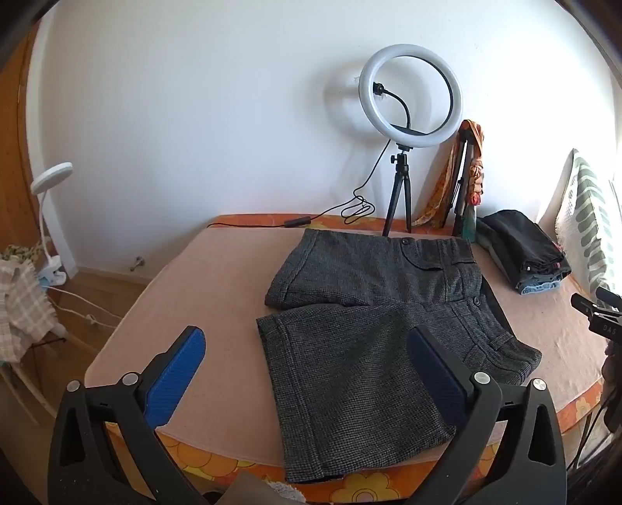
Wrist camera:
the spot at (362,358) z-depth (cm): 26.0
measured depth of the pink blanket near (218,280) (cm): 42.0
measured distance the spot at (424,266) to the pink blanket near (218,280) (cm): 38.8
